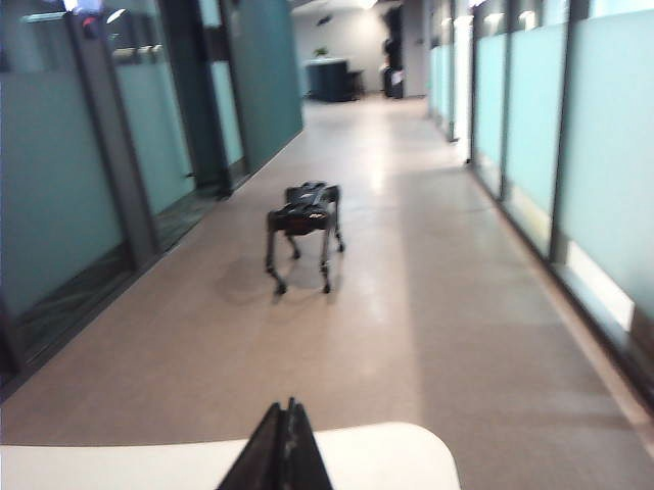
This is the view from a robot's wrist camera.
<question>Is the dog seen at [305, 219] more than 3.2 feet from where the picture was taken? (yes/no)</question>
<answer>yes</answer>
<question>I'm trying to figure out how much farther back the surface at [88, 215] is than the surface at [475, 398]. Any idea? Answer in a sentence.</question>
<answer>The surface at [88, 215] is farther from the camera than the surface at [475, 398] by 2.7 feet.</answer>
<question>Calculate the distance from the dog seen at [305, 219] to the surface at [88, 215]. Answer in a sentence.</question>
<answer>The dog seen at [305, 219] and the surface at [88, 215] are 3.8 feet apart.</answer>
<question>What's the distance from my viewpoint to the surface at [267, 72]? Answer in a sentence.</question>
<answer>The surface at [267, 72] appears at a camera distance of 18.8 feet.</answer>
